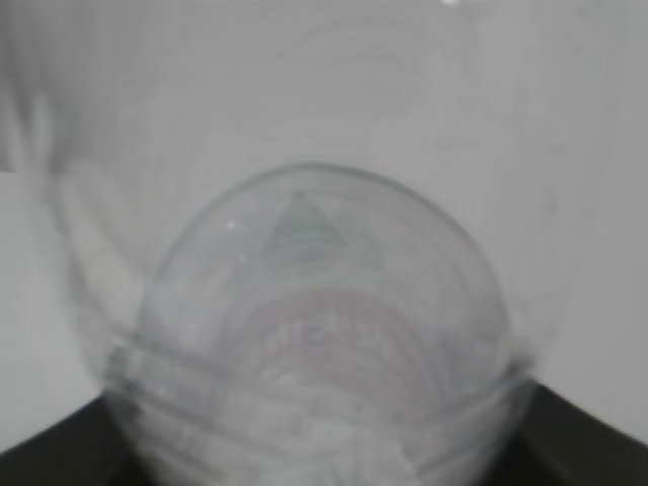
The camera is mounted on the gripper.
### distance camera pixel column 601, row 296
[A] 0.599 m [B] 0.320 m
B

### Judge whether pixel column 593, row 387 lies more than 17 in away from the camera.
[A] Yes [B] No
B

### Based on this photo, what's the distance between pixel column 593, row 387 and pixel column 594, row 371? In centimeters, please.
1.0 cm

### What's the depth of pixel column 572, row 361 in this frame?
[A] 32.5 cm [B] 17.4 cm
A

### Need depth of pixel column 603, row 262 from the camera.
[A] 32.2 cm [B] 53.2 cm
A

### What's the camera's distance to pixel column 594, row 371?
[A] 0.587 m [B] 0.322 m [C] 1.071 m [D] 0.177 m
B

